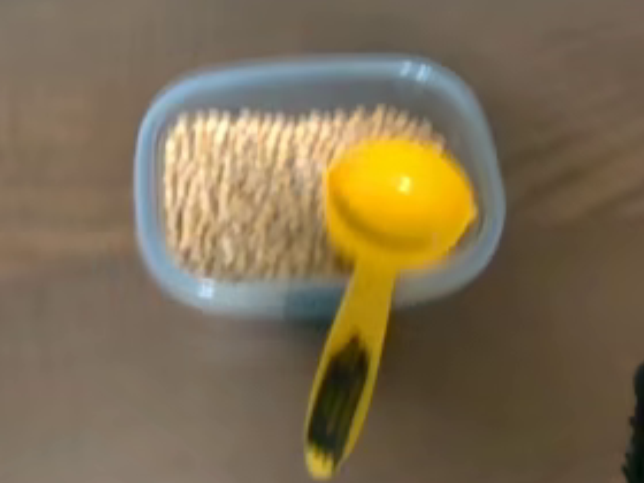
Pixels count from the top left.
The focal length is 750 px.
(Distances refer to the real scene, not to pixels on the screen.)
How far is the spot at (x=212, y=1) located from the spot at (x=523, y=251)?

About 244 mm.

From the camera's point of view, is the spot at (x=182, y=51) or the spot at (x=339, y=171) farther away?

The spot at (x=182, y=51).

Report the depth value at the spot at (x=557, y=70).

Roughly 468 mm.

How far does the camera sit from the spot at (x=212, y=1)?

About 468 mm.

